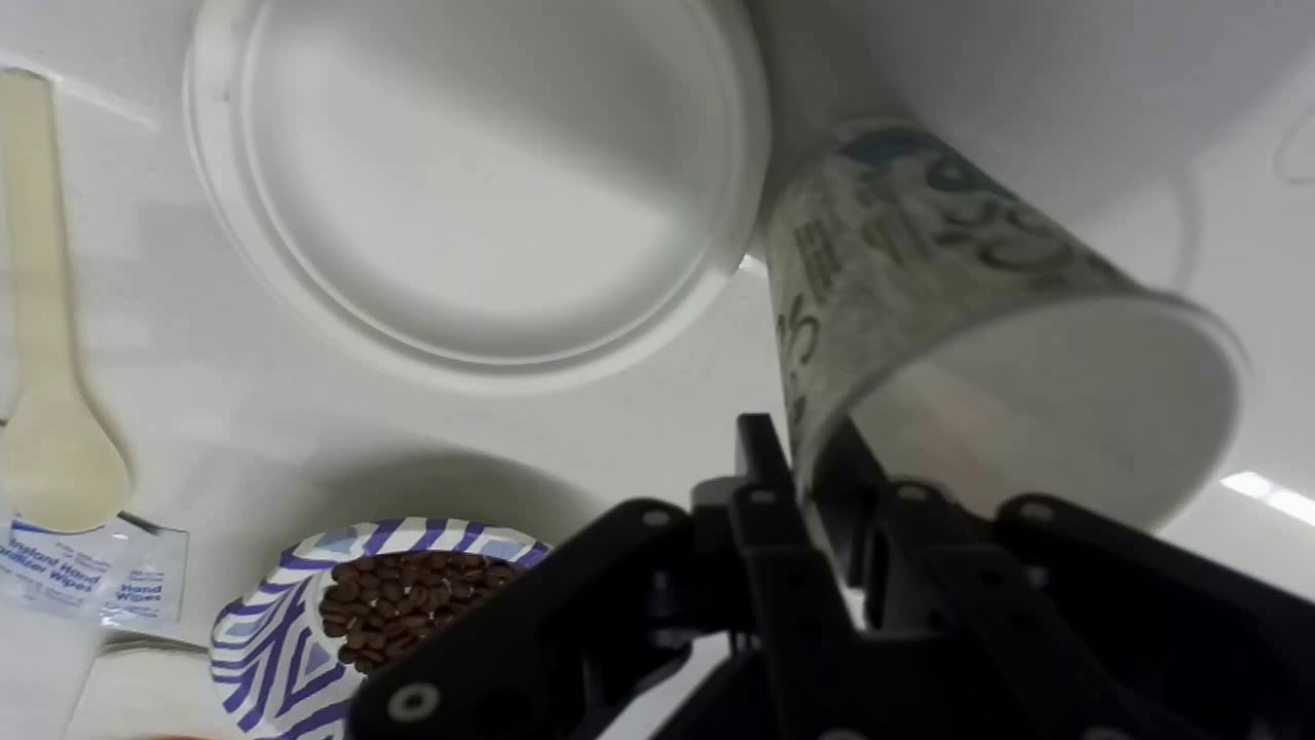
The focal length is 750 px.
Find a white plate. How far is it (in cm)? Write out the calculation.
Pixel: (481, 162)
Edge pixels: (211, 196), (758, 196)
Size in pixels = 758 - 211 = 547 px
Real size ~ 14.9 cm
Distance = focal length * real size / size in pixels = 750 * 14.9 / 547 = 20.4 cm
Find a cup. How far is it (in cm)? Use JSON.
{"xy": [929, 296], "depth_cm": 13.9}
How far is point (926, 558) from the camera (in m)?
0.10
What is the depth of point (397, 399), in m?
0.25
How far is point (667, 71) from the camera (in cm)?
20.3
